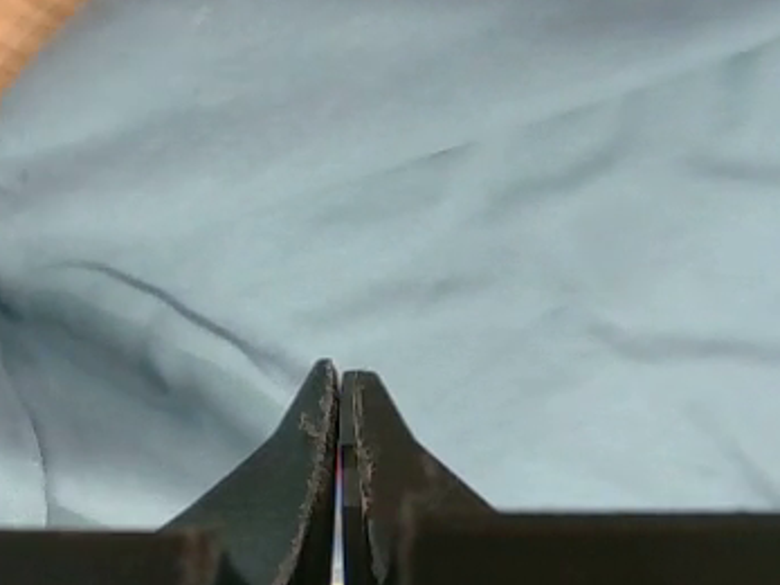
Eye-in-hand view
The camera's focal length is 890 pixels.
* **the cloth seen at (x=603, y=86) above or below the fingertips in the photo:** above
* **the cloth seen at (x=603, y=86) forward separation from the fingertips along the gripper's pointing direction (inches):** 5
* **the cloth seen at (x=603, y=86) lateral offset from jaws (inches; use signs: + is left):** -3
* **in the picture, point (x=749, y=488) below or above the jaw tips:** below
